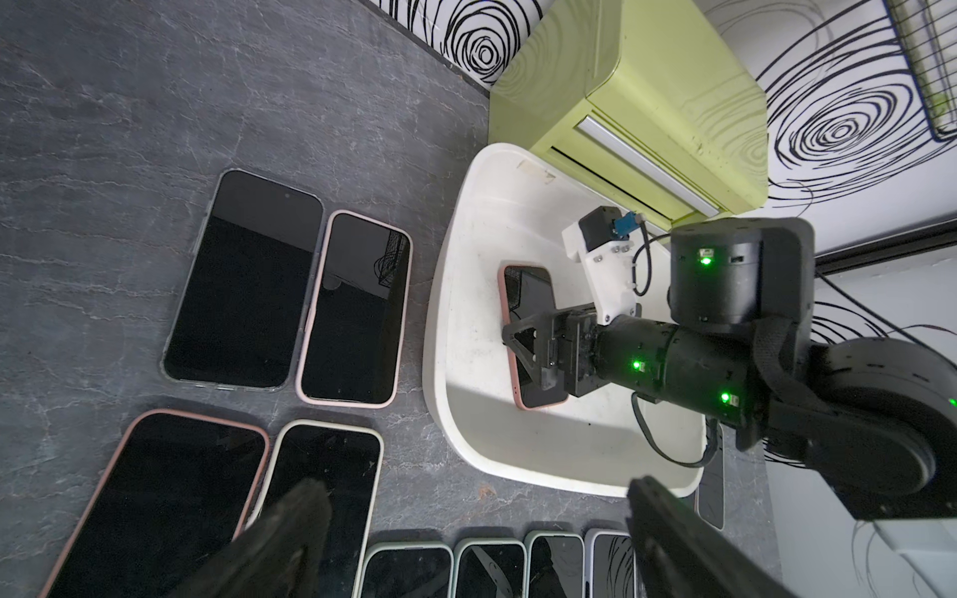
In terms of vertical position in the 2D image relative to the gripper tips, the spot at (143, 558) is further down.
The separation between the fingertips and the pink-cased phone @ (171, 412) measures 22 centimeters.
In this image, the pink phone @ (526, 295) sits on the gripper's right.
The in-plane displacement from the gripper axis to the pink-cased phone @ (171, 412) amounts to 19 centimeters to the left and 6 centimeters down.
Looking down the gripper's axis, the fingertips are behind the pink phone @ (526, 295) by 28 centimeters.
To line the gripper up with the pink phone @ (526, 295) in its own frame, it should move 6 centimeters to the right and 8 centimeters down.
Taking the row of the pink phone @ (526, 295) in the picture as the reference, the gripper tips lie below it.
